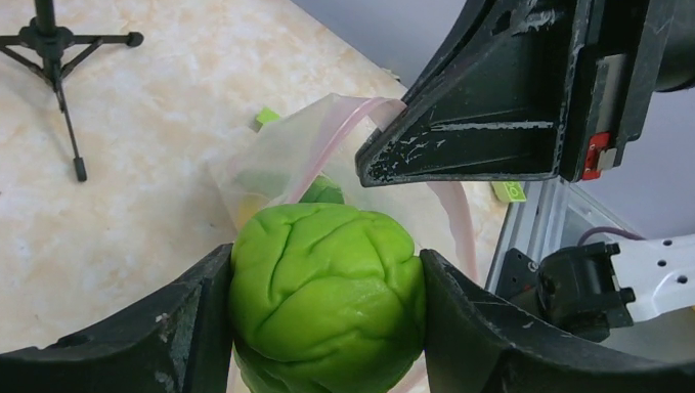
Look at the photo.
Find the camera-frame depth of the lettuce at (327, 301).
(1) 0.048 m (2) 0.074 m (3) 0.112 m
3
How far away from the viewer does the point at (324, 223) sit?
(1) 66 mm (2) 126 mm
2
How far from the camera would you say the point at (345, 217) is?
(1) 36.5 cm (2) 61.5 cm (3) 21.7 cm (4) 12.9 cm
4
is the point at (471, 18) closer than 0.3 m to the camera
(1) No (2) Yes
2
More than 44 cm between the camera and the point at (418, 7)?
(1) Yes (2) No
1
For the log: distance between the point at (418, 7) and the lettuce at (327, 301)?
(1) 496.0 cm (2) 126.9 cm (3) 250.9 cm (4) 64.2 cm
4
